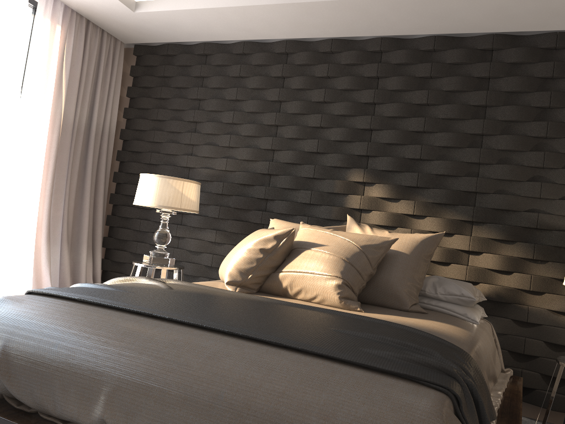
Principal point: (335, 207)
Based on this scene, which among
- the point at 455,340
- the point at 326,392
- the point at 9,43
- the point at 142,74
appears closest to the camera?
the point at 326,392

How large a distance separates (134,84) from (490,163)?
10.7ft

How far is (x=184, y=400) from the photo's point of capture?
1.38m

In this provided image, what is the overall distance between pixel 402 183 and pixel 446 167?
330 mm

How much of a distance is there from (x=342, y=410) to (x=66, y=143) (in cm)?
362

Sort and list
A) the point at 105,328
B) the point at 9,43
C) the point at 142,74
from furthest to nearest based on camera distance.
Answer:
1. the point at 142,74
2. the point at 9,43
3. the point at 105,328

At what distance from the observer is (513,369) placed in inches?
121

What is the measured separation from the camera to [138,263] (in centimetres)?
340

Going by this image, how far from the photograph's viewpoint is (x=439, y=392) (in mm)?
1411

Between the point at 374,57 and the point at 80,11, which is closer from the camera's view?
the point at 374,57

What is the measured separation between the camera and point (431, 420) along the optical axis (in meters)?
1.25

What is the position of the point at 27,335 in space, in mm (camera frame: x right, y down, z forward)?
(-1058, 440, 1667)

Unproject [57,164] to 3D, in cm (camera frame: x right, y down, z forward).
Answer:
(-224, -35, 391)

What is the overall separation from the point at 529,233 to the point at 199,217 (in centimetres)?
255

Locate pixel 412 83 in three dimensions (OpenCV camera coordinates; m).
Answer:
(0.56, -0.89, 3.50)

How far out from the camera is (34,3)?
12.5 ft

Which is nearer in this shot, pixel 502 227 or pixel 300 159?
pixel 502 227

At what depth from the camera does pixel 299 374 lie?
1403 millimetres

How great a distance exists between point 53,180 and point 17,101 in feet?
2.04

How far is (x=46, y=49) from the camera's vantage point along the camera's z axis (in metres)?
3.74

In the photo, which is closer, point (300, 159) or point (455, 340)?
point (455, 340)

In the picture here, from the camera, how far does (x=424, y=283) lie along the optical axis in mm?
2903

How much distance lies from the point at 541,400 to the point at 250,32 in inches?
132
